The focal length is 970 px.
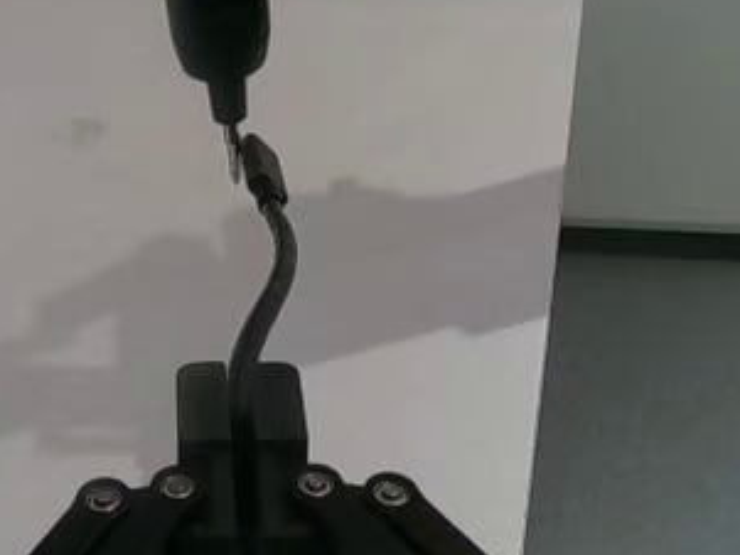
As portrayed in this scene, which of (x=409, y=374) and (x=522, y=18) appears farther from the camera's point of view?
(x=522, y=18)

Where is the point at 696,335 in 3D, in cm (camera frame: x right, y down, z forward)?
(41.6, 7.7, 133.4)

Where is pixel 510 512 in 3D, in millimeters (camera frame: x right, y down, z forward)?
(43, 75, 314)

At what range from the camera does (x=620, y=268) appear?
1400 mm

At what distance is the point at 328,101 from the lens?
0.428 meters

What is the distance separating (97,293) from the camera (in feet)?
1.222

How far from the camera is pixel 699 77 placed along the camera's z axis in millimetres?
1198

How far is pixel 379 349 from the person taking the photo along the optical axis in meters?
0.351

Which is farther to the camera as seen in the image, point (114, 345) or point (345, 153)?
point (345, 153)

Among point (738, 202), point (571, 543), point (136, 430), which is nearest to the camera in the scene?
point (136, 430)

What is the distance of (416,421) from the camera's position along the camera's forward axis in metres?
0.334

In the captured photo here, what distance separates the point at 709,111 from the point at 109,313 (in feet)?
3.347

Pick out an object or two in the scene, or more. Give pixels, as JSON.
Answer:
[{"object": "raised plug", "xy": [266, 178]}]

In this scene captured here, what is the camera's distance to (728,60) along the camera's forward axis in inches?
46.15

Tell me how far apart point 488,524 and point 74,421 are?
148 mm

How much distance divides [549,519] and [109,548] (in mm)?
1111

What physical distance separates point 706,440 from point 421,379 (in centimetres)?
99.3

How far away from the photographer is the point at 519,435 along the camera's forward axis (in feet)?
1.082
